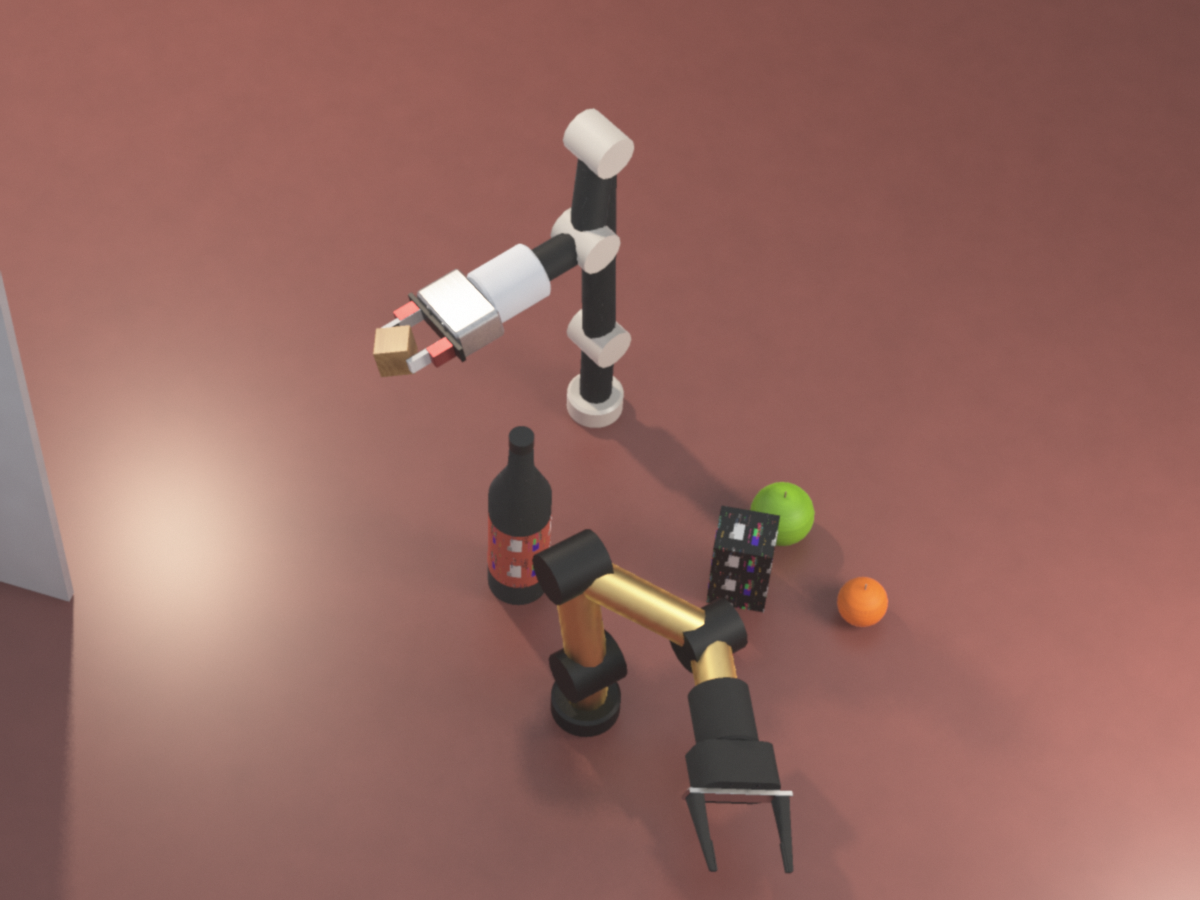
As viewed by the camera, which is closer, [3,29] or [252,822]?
[252,822]

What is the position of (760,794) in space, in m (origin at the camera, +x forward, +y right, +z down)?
(2.922, 0.180, 0.386)

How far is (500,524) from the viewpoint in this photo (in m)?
3.100

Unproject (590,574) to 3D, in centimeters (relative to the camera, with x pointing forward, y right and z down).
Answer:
(293.7, -1.1, 14.0)

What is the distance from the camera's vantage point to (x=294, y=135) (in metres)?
3.677

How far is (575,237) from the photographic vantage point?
3.023 metres

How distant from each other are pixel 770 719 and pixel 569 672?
0.911 feet

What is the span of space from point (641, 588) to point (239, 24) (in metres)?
1.274

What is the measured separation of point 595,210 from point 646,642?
1.811 feet

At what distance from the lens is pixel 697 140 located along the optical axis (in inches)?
145.69

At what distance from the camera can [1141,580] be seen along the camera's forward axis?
3286 mm

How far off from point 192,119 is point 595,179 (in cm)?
91.6

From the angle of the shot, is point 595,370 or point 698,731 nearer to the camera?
point 698,731

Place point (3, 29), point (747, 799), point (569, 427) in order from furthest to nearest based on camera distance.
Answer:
point (3, 29), point (569, 427), point (747, 799)

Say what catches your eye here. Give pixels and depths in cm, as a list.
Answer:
- bottle [518,522]: 308.3 cm
- cube [394,350]: 295.6 cm

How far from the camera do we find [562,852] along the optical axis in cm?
303.1

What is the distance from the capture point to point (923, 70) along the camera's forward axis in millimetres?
3799

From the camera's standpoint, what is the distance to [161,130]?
144.59 inches
